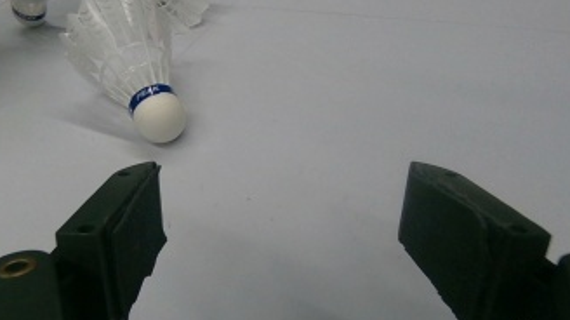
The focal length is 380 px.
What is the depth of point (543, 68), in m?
0.20
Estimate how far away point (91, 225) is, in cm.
6.8
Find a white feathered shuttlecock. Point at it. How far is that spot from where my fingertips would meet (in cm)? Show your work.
Where the fingertips would meet: at (281, 199), depth ~ 11.2 cm
White feathered shuttlecock: at (115, 39), depth ~ 19.0 cm
Forward = object depth - fingertip depth = 19.0 - 11.2 = 7.8 cm
Right of the fingertips ~ -7.7 cm
Down from the fingertips ~ -7.6 cm
Distance = sqrt(forward**2 + right**2 + down**2) = sqrt(7.8**2 + (-7.7)**2 + (-7.6)**2) = 13.3 cm
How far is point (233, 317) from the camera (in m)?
0.13
